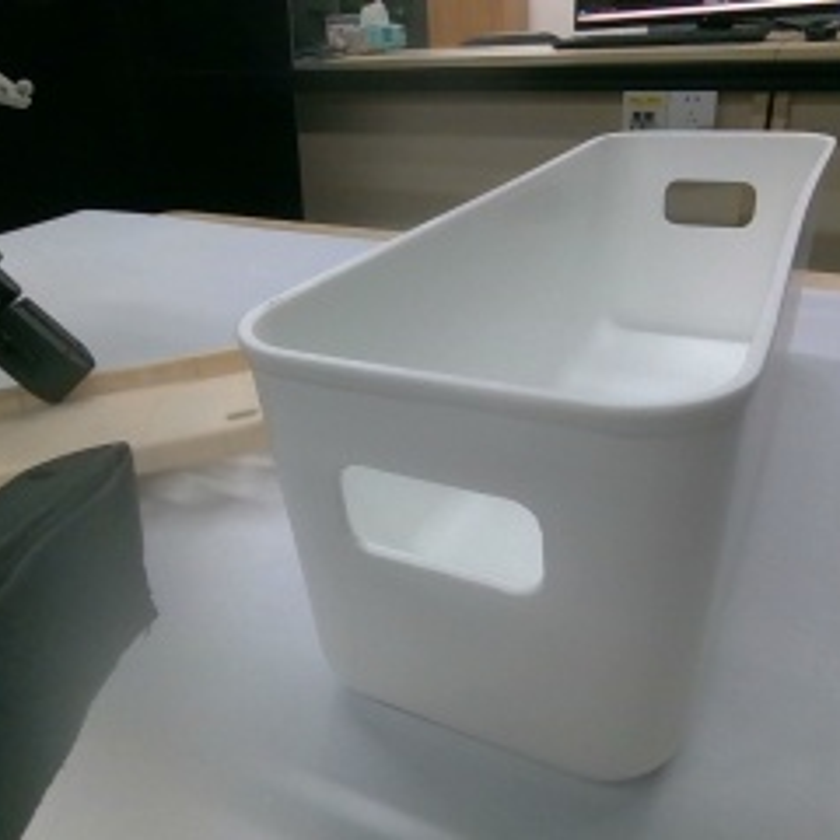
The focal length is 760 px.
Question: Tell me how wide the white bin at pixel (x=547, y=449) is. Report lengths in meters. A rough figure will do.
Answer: Best guess: 0.09 m.

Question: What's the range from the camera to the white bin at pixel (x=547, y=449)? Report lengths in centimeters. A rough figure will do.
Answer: It's about 12 cm away.

